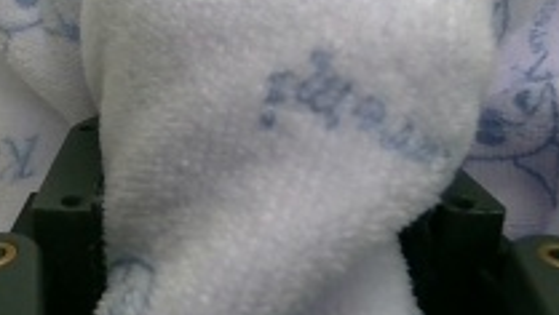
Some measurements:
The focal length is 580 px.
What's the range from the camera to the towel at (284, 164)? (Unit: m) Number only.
0.068
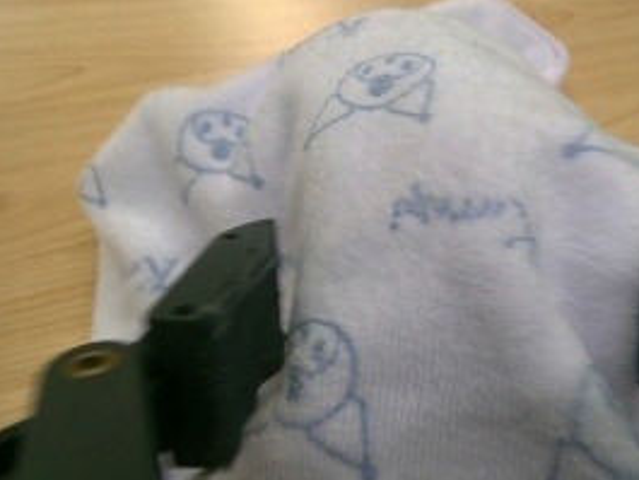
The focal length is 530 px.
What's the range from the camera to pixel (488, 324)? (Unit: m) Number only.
0.069
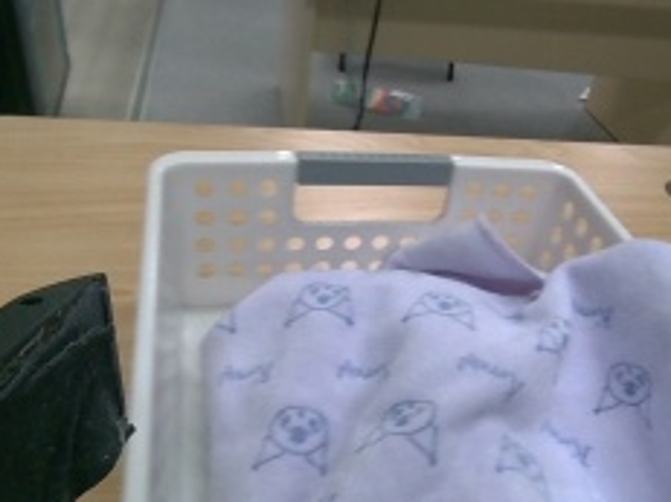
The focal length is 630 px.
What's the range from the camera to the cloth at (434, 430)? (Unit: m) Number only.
0.206
